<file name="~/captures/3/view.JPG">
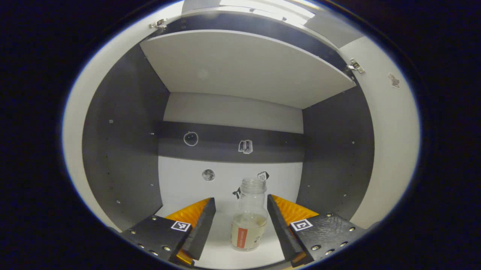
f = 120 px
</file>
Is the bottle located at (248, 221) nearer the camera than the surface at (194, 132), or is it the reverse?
bottle located at (248, 221)
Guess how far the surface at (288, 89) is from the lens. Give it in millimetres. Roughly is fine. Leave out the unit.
299
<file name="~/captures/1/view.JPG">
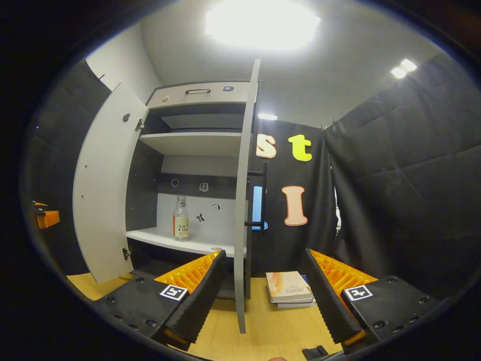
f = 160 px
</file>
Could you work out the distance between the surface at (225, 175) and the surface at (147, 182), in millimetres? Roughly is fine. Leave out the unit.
405
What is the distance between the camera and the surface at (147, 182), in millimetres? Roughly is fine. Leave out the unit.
695
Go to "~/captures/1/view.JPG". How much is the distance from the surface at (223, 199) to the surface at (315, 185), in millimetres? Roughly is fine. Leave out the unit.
691
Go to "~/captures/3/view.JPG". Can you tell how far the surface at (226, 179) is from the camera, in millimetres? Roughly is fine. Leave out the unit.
342
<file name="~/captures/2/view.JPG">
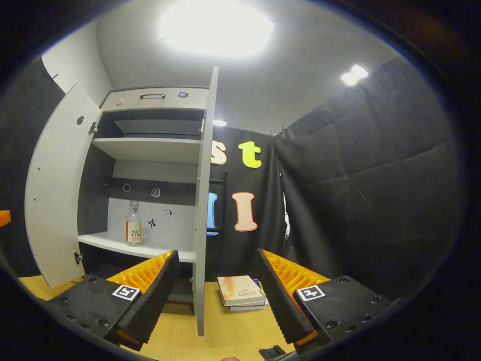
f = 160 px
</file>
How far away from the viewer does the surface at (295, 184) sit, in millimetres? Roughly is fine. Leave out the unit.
1088
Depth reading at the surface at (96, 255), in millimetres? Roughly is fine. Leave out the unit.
411
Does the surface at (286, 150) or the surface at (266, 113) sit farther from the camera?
surface at (266, 113)
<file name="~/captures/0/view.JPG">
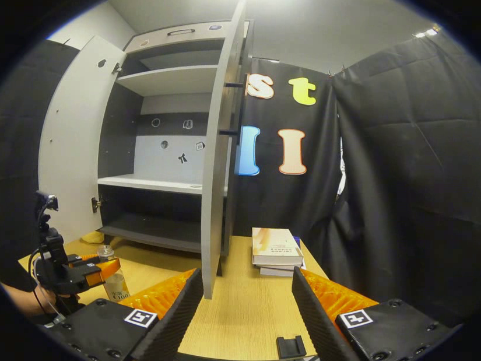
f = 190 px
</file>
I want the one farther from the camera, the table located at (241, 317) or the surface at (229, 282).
surface at (229, 282)
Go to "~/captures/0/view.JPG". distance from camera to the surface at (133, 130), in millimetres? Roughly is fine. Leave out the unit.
755
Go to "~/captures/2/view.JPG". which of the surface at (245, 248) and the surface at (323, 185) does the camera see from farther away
surface at (245, 248)
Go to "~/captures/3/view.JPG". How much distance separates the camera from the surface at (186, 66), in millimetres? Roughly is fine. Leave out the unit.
206
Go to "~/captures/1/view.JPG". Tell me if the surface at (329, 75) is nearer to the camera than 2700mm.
yes
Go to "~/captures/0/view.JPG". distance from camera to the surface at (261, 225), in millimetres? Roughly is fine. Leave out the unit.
1070
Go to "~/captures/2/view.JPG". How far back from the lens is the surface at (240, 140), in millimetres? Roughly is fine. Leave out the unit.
1318
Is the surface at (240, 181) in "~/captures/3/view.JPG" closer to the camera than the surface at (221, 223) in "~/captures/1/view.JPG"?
yes
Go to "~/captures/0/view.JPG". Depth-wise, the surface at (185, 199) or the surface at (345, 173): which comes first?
surface at (185, 199)
